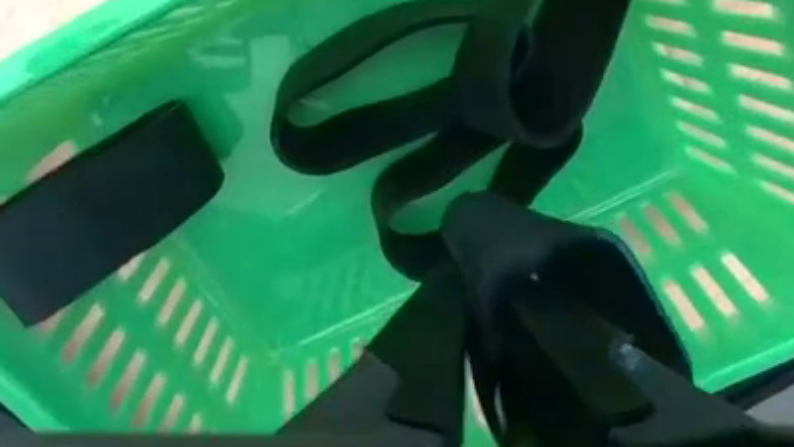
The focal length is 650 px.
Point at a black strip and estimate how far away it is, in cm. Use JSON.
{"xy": [122, 193], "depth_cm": 12.5}
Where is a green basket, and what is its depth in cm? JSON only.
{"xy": [721, 169], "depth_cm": 14.5}
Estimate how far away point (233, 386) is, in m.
0.168
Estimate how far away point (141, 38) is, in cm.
12.9
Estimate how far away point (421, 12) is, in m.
0.136
